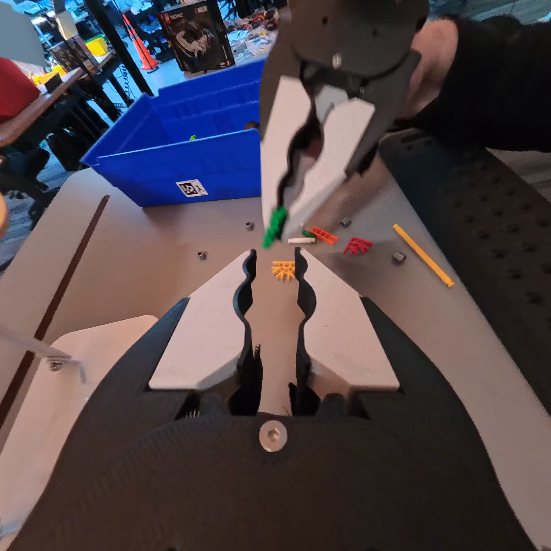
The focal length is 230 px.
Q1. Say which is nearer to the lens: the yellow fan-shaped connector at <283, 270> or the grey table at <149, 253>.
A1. the yellow fan-shaped connector

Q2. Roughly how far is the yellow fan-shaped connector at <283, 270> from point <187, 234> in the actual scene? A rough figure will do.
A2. 175 millimeters

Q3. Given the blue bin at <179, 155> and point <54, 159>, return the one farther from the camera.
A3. point <54, 159>

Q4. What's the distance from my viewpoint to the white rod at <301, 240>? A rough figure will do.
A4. 281 millimeters

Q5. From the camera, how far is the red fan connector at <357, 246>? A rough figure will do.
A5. 256 millimeters

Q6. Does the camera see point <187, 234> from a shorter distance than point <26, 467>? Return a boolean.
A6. false

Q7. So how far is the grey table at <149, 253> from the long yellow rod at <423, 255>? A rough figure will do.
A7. 359 millimeters

